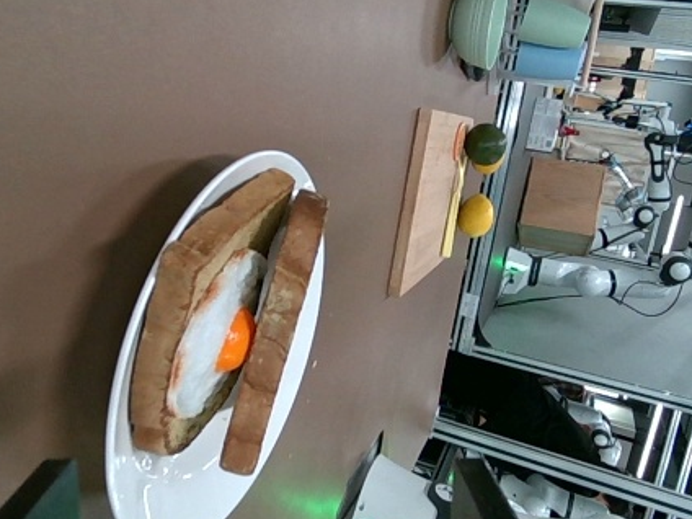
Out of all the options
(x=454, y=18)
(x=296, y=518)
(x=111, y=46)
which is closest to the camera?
(x=111, y=46)

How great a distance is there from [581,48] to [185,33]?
0.983m

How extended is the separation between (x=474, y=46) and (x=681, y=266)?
6.693ft

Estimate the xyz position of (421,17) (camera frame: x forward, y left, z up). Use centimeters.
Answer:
(68.3, -8.2, 26.4)

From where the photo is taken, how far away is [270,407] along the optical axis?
0.311 metres

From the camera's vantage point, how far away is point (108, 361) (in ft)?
0.962

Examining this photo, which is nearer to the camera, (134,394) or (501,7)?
(134,394)

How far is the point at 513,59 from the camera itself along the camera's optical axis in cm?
113.2

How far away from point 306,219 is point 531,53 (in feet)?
3.075

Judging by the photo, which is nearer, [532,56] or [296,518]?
[296,518]

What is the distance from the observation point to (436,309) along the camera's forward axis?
1.244 meters

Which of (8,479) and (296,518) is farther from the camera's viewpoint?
(296,518)

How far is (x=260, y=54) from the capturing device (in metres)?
0.367

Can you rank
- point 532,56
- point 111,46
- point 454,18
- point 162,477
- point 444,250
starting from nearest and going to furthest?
point 111,46
point 162,477
point 454,18
point 444,250
point 532,56

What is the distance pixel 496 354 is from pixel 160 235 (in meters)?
2.036

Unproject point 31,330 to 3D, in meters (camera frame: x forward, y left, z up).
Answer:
(0.242, 0.124, -0.028)

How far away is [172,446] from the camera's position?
1.033 ft

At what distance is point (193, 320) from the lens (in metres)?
0.270

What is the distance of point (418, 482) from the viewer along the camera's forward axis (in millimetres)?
910

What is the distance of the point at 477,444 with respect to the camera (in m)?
1.615

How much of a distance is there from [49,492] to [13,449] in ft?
0.452

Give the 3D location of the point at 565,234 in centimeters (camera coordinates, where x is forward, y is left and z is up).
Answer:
(296.3, -100.4, 11.9)

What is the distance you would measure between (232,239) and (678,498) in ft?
4.997
